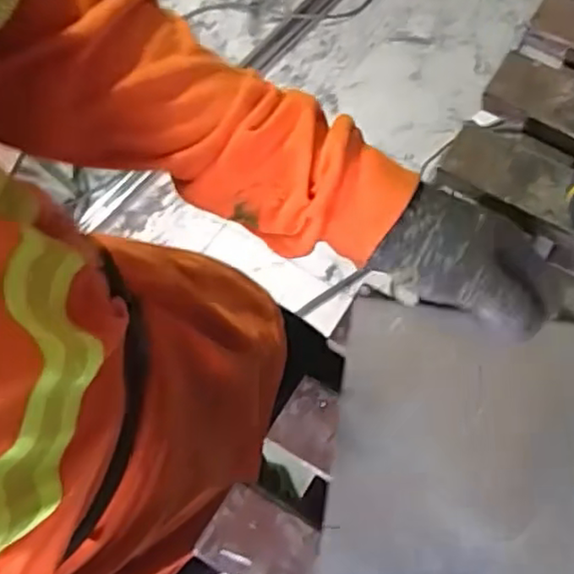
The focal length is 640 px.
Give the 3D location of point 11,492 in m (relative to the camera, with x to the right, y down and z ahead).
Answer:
(-0.113, 0.088, 0.310)

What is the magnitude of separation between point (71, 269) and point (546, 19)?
405mm

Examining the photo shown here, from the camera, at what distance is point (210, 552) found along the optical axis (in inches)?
16.08

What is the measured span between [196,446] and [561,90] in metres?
0.391

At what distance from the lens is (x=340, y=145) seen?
33.3 centimetres

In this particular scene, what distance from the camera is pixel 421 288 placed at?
35.7cm

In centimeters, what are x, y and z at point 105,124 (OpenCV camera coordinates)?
(-8.3, -7.9, 33.6)

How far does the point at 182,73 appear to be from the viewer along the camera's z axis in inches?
13.01

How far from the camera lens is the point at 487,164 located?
463 millimetres

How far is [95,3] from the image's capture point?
1.057 ft

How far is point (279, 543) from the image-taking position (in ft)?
1.328

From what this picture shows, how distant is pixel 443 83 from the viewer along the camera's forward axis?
5.062 feet

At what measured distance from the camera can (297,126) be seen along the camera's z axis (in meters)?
0.337

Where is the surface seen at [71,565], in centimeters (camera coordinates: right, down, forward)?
(-12.1, 16.4, 41.8)
